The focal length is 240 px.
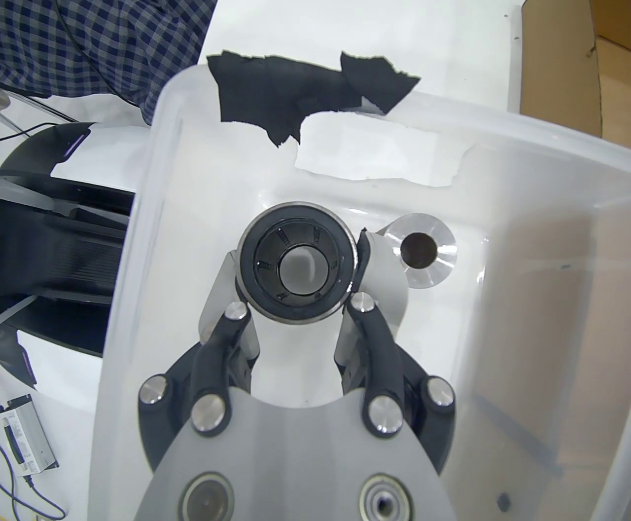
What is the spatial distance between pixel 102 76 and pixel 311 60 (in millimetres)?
408

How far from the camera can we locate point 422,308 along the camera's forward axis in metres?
0.164

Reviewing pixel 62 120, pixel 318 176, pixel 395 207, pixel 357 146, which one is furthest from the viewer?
pixel 62 120

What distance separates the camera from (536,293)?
0.120 m

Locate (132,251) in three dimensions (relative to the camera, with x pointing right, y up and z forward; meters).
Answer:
(-0.059, 0.000, 0.079)

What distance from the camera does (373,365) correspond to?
69 mm

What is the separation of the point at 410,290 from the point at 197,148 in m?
0.155

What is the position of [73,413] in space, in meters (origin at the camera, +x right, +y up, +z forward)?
(-0.460, -0.319, 0.425)

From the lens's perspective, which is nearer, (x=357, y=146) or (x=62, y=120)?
(x=357, y=146)

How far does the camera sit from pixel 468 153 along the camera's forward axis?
3.44 inches

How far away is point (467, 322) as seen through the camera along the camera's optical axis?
0.525 feet

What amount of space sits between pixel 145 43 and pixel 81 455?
30.24 inches

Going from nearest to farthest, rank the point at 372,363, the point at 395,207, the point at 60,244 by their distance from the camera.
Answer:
the point at 372,363 < the point at 395,207 < the point at 60,244

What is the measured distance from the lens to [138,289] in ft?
0.266

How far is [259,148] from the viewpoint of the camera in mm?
120

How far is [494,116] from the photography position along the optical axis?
0.236 ft

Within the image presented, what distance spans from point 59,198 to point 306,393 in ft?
2.192

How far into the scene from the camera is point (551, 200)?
104 millimetres

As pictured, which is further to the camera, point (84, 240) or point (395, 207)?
point (84, 240)

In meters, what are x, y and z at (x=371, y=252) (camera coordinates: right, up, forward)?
(0.028, 0.000, 0.103)

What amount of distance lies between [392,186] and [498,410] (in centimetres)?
14.6

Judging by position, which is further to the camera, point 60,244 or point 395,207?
point 60,244

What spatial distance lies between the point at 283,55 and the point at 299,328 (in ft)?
0.700
